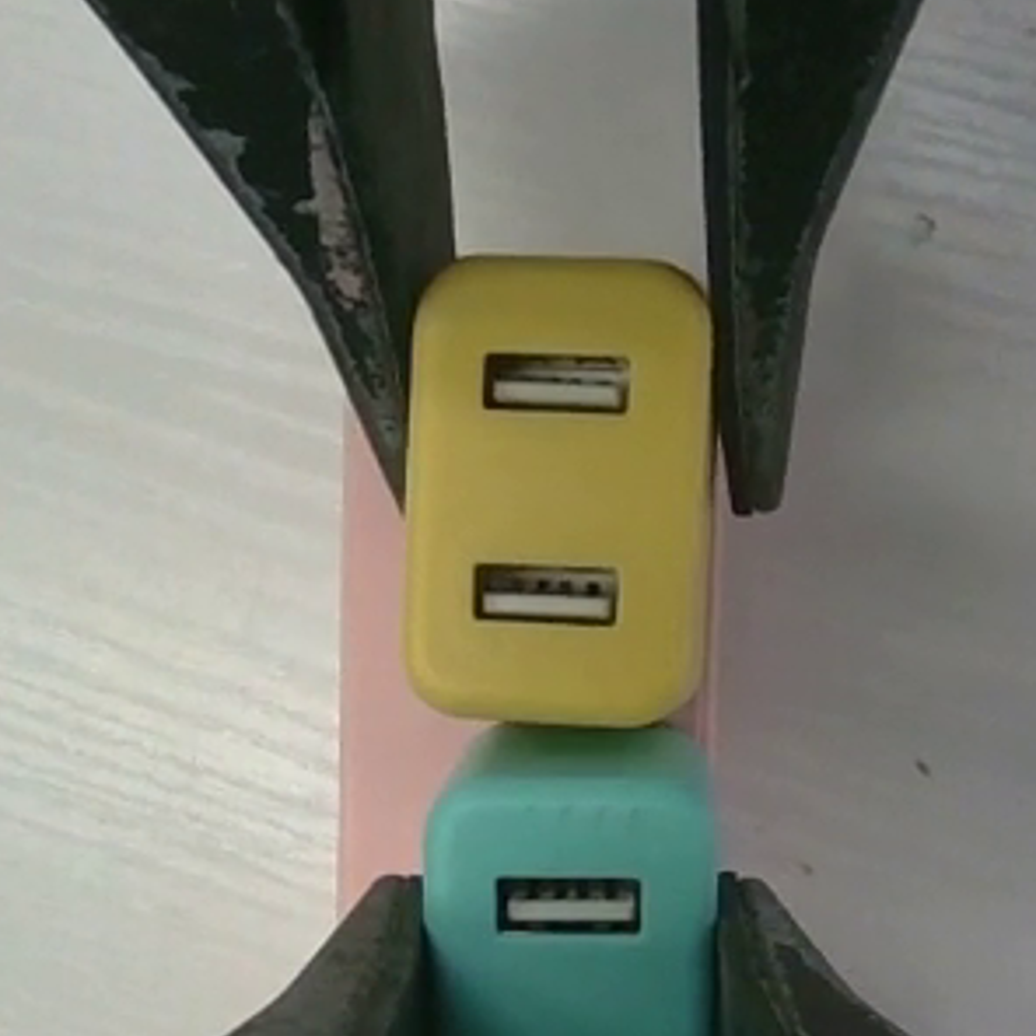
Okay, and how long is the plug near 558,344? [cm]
3.9 centimetres
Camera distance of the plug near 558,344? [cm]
12.7 centimetres
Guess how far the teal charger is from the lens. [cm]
12.8 centimetres
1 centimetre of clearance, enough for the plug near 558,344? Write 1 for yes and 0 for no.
0
